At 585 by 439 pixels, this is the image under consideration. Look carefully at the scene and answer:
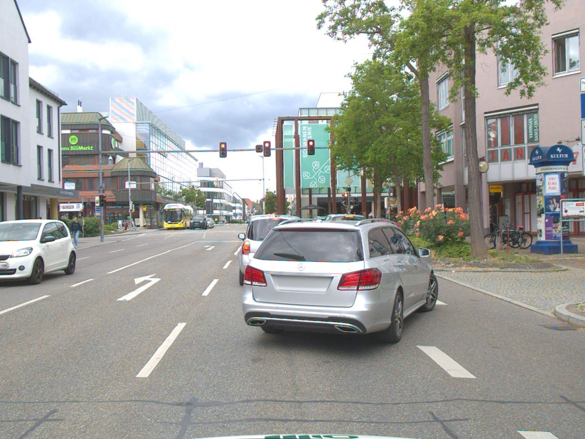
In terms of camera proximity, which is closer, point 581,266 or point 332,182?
point 581,266

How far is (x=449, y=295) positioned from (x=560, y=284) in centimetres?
350

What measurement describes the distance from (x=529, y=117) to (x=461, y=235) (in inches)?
663

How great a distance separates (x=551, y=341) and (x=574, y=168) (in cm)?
2771

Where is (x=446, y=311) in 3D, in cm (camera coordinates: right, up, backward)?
(258, -147, -992)

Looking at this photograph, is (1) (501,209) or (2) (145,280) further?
(1) (501,209)

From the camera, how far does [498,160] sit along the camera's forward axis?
3554 cm

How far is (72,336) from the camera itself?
24.8 feet

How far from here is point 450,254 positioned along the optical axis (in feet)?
67.9

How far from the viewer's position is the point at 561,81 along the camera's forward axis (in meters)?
32.8

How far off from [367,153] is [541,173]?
8.54 m

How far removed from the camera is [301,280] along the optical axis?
21.8 ft

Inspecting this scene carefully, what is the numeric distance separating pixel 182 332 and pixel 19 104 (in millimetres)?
29507

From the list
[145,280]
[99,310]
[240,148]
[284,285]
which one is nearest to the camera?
[284,285]

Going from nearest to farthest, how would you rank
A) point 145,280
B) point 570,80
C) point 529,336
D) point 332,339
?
point 332,339
point 529,336
point 145,280
point 570,80

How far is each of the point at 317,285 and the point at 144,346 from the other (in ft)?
7.09

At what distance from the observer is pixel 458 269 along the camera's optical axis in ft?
56.0

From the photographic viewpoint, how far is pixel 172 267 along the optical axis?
57.9 ft

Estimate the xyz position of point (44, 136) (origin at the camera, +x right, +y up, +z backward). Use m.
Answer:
(-18.27, 5.82, -43.17)

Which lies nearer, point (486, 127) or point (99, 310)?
point (99, 310)

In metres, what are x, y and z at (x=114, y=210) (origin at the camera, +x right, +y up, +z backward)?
(-23.98, 1.13, -78.95)

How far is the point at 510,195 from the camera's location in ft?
127

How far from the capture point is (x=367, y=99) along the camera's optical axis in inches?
1158
